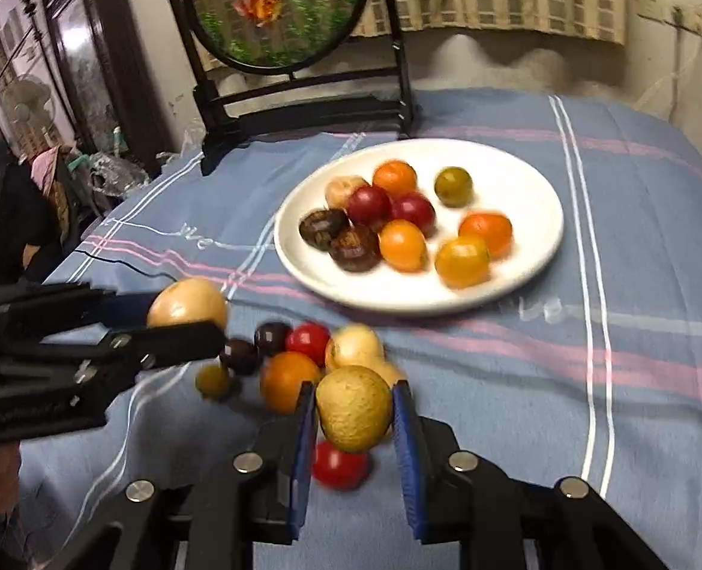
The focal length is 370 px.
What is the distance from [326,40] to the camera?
440 mm

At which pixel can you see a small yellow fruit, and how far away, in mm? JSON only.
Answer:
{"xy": [353, 408], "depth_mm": 106}

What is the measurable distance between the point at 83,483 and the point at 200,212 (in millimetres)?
363

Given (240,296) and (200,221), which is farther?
(200,221)

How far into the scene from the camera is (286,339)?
250 mm

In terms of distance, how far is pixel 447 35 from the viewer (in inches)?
34.31

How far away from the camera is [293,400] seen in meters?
0.210

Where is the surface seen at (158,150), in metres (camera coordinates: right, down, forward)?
(-0.907, -0.640, 1.484)

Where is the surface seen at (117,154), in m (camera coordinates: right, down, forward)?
(-1.096, -0.622, 1.401)

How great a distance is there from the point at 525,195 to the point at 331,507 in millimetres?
299

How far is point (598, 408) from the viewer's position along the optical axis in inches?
6.73

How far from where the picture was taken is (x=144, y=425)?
0.768 ft

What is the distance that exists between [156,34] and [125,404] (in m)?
1.652

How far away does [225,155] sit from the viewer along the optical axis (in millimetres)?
603

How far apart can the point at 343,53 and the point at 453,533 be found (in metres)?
1.258

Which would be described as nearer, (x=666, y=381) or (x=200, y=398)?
(x=666, y=381)

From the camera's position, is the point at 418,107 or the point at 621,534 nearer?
the point at 621,534

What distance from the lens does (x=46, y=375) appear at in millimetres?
83
